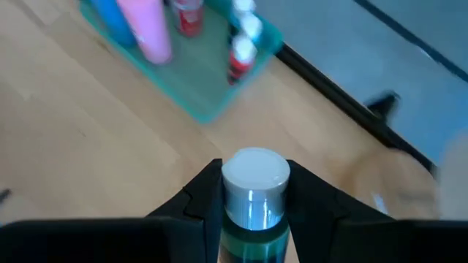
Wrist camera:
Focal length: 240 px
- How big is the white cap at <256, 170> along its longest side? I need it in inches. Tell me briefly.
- around 1.3 inches
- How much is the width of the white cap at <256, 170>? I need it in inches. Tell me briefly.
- 0.9 inches, roughly.
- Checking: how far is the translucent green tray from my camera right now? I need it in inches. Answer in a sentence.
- It's 15.7 inches away.
